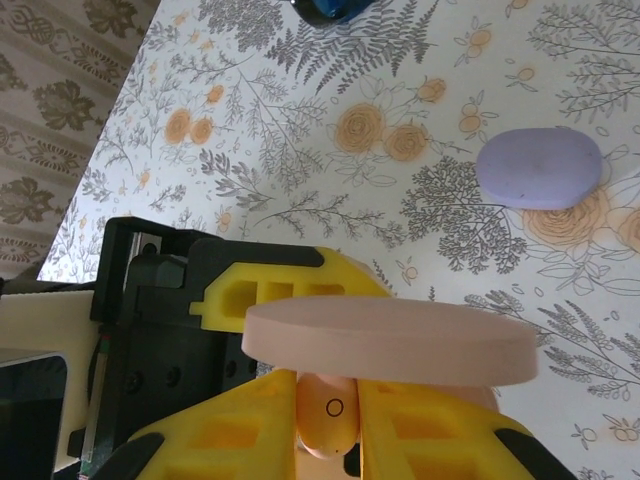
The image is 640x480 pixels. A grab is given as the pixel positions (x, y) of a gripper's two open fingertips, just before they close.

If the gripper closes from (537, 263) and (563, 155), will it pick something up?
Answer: No

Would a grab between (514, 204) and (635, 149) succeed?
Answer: No

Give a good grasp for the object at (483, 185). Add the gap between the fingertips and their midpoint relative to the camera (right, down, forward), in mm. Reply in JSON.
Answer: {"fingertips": [[529, 231], [542, 124]], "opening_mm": 63, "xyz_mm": [119, -35, 217]}

